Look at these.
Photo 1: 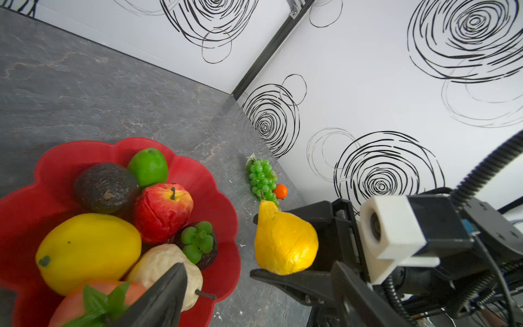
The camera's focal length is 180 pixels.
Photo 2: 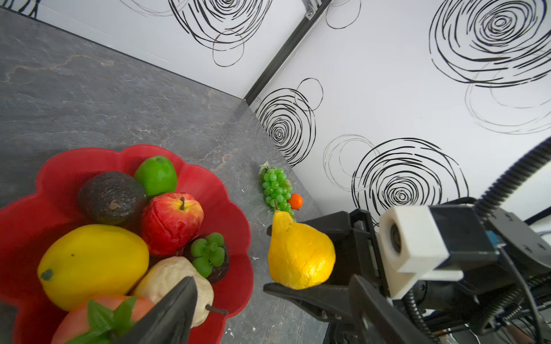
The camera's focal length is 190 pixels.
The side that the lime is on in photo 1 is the left.
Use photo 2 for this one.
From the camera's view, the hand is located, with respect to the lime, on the right.
